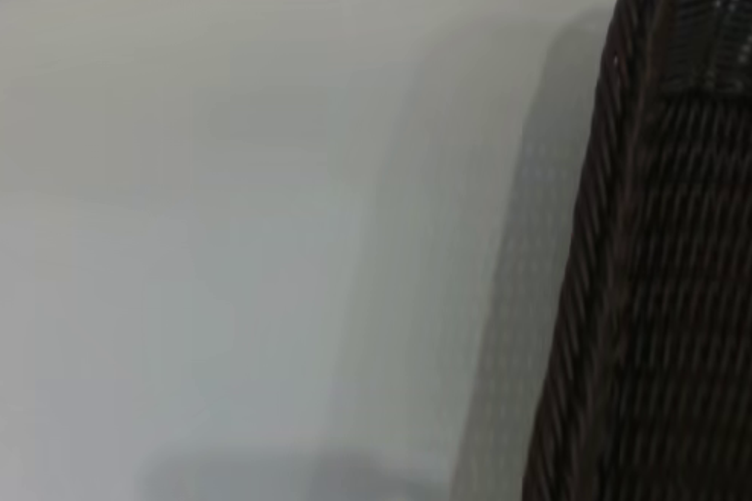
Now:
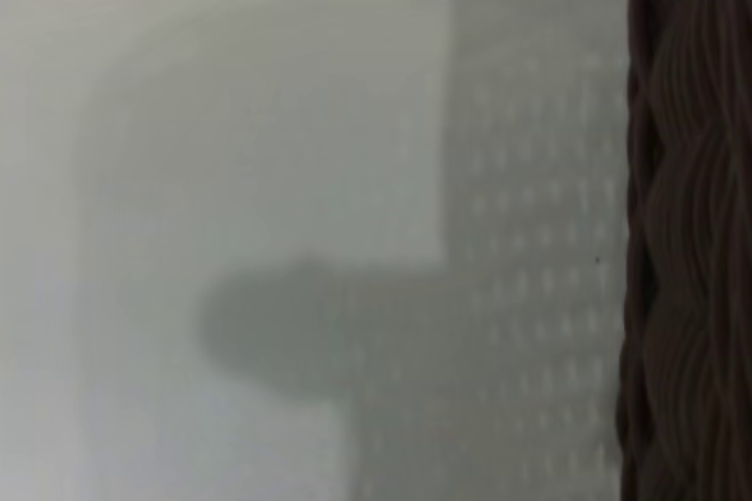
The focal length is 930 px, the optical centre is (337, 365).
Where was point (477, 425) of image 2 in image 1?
[534, 175]
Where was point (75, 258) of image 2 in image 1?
[347, 31]
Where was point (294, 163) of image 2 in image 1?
[476, 19]
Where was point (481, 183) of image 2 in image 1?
[571, 58]
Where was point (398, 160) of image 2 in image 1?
[531, 34]
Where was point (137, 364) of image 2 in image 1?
[364, 93]
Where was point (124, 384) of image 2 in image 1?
[353, 101]
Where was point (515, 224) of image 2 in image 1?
[582, 83]
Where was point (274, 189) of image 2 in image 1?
[462, 28]
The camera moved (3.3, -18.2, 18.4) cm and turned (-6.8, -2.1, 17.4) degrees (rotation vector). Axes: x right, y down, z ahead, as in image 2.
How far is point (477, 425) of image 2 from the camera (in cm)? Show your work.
In image 1: (534, 175)
Lens distortion: small
With the camera's turn undone = (534, 175) rotated by (6.8, 2.1, -17.4) degrees = (491, -2)
Parallax in y = -2 - 425 = -427 px
Pixels from centre = -2 - 365 = -367 px
Depth = (focal length * move down - pixels from centre * move ahead) / parallax = (930 * (-18.2) - (-367) * 18.4) / (-427) = (-16926 - (-6752.8)) / (-427) = -10173.2 / (-427) = 23.8 cm
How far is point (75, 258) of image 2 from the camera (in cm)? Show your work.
In image 1: (347, 31)
Lens distortion: small
With the camera's turn undone = (347, 31) rotated by (6.8, 2.1, -17.4) degrees = (259, -90)
Parallax in y = -90 - 258 = -348 px
Pixels from centre = -90 - 365 = -455 px
Depth = (focal length * move down - pixels from centre * move ahead) / parallax = (930 * (-18.2) - (-455) * 18.4) / (-348) = (-16926 - (-8372)) / (-348) = -8554 / (-348) = 24.6 cm
